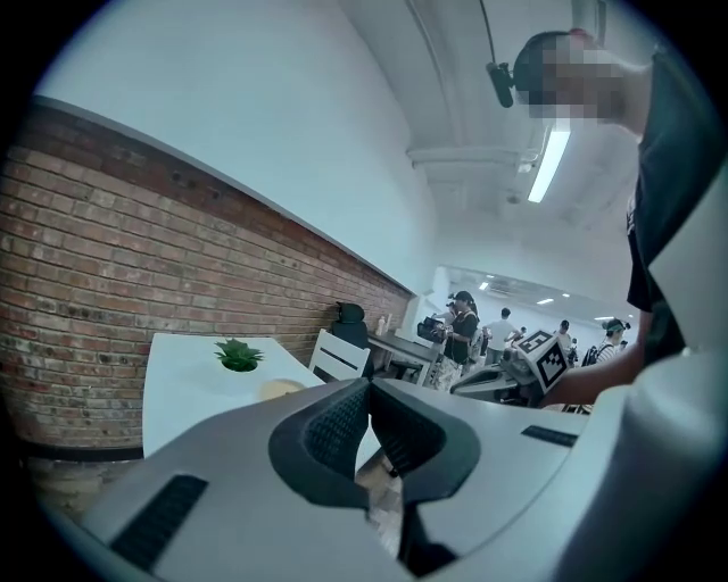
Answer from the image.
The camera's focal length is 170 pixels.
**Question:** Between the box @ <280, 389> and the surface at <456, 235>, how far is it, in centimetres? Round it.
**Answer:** Around 349 cm.

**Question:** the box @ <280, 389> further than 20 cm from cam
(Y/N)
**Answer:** Y.

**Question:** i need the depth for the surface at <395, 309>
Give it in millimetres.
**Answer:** Around 2634 mm.

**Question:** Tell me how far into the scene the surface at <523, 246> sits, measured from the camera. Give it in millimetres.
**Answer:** Around 2341 mm.

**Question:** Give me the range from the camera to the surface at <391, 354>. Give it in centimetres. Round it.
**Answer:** Around 272 cm.

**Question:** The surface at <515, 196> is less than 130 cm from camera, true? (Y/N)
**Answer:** N.

